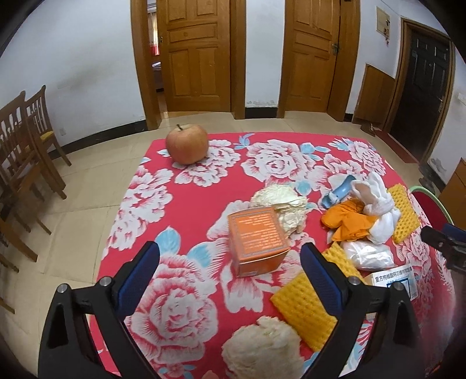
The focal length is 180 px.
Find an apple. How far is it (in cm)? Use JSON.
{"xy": [188, 142], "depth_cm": 25.2}
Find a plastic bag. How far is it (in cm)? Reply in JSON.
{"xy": [367, 253], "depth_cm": 13.9}
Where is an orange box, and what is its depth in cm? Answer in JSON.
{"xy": [256, 239], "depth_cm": 14.3}
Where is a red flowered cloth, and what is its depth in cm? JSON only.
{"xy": [189, 210], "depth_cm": 22.3}
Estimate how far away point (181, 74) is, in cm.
158.1
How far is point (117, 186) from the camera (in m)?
1.065
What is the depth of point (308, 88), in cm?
176.4
